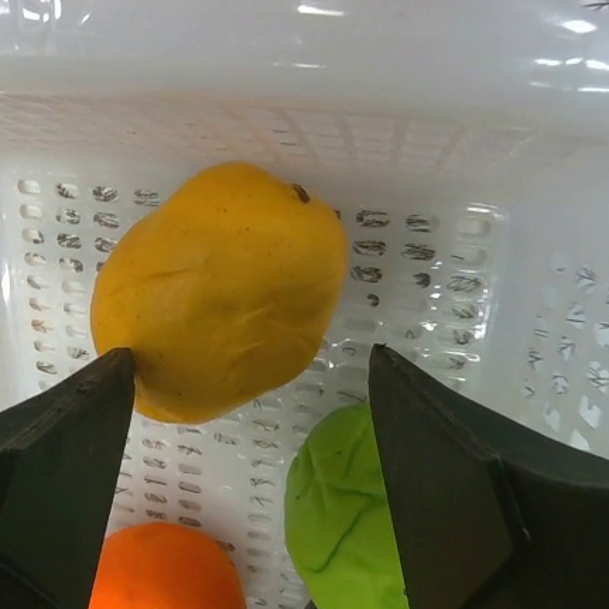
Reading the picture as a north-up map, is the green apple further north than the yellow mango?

no

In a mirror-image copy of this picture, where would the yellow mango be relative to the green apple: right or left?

right

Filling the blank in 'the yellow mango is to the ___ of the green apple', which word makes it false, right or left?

right

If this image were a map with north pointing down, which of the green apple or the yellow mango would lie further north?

the green apple

